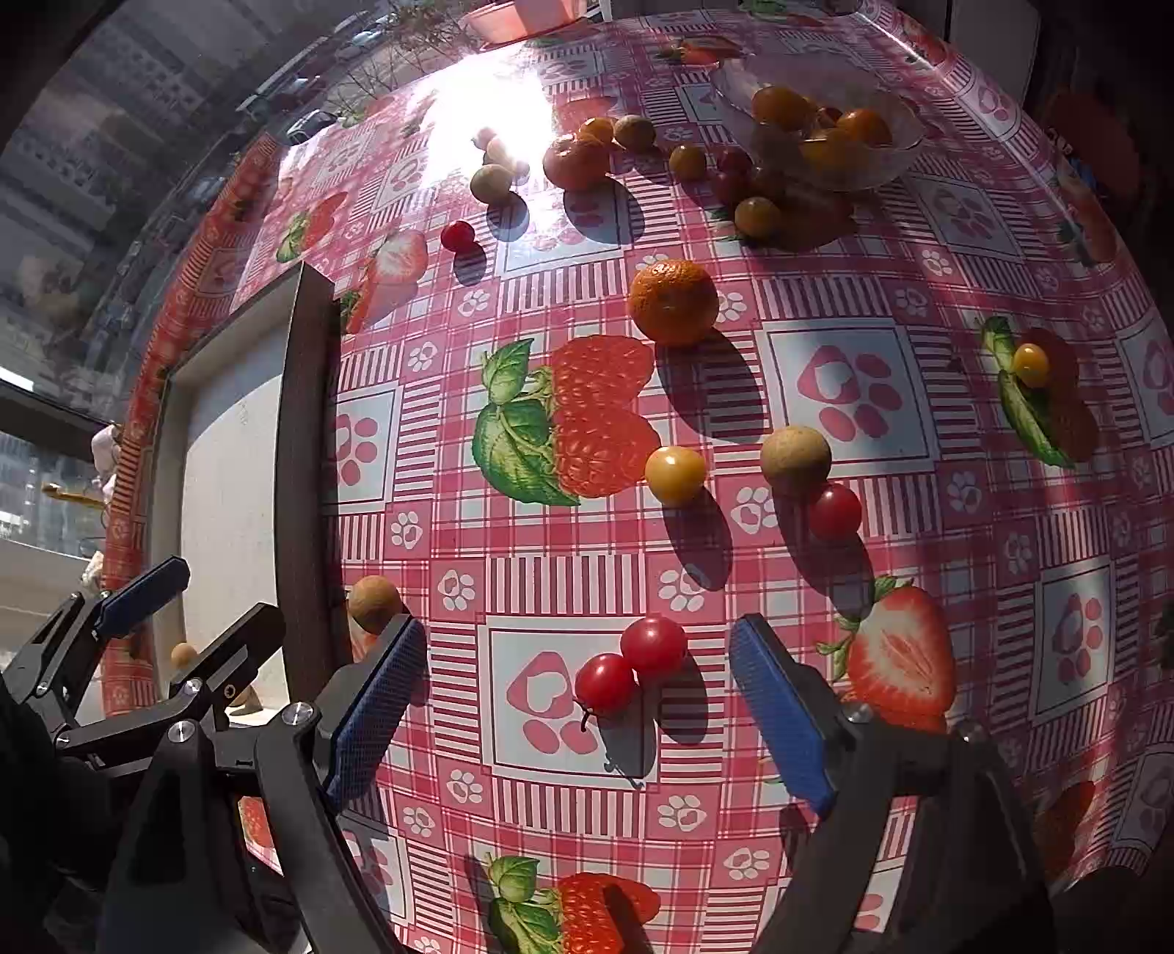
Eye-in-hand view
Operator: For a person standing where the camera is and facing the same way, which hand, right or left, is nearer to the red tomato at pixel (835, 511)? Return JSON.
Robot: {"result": "right"}
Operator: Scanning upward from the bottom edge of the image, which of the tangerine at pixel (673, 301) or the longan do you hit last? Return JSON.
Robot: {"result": "the tangerine"}
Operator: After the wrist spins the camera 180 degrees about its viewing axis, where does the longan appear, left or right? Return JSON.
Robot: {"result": "left"}
